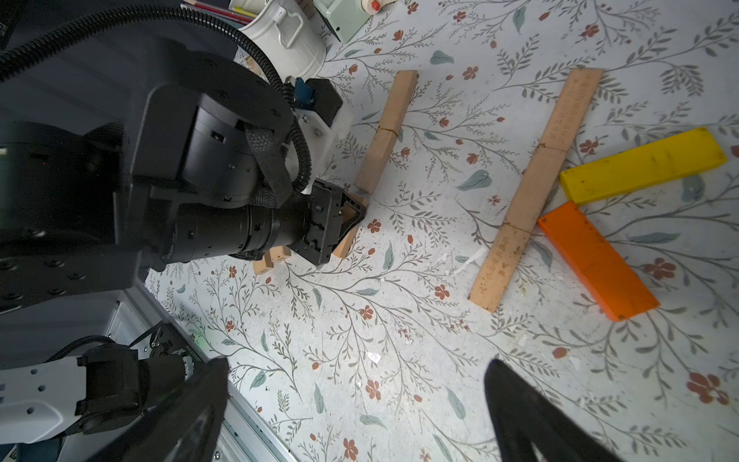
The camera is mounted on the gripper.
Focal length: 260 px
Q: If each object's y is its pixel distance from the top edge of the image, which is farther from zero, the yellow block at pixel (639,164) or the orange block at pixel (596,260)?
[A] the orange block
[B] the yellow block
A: [A] the orange block
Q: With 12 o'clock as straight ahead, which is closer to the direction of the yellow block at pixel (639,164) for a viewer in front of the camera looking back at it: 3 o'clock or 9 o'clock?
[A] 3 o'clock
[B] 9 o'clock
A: [B] 9 o'clock
